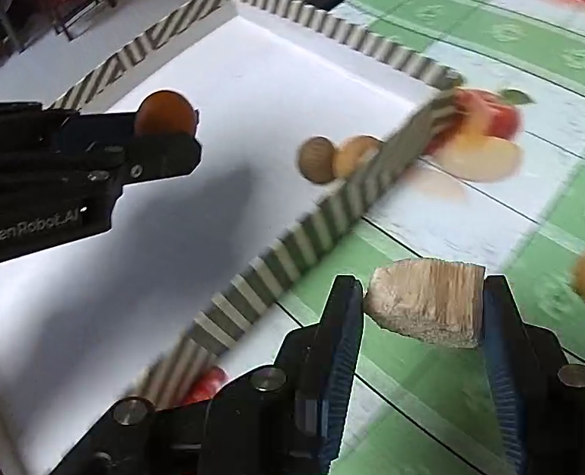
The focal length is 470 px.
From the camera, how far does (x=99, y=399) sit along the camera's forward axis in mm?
215

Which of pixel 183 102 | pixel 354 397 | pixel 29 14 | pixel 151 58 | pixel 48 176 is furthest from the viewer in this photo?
pixel 29 14

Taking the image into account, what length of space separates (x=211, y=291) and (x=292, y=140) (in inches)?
3.89

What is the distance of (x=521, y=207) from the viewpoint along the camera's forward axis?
20.3 cm

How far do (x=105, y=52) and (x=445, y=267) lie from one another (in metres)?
2.614

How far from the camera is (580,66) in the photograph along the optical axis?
23.6 centimetres

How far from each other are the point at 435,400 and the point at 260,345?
8.0cm

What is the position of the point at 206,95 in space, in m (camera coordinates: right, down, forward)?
(-0.063, -0.095, 0.312)

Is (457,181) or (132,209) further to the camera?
(132,209)

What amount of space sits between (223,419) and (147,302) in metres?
0.177

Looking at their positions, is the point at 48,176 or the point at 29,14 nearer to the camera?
the point at 48,176

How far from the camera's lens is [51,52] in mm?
2651

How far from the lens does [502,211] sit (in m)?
0.206

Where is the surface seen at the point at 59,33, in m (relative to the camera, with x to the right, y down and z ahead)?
(-1.745, -1.316, 2.811)

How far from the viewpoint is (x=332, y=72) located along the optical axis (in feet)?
0.945

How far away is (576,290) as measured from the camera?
16.6cm

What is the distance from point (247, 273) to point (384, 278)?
0.084 metres

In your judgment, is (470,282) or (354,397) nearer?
(470,282)

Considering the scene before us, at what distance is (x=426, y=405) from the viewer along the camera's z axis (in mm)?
171

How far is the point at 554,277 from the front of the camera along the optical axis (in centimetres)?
17.9

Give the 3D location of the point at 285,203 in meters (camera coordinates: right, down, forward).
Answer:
(-0.004, -0.018, 0.244)

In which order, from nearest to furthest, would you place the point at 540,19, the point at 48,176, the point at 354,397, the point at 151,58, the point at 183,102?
the point at 48,176 < the point at 354,397 < the point at 183,102 < the point at 540,19 < the point at 151,58

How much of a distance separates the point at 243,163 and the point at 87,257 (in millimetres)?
115
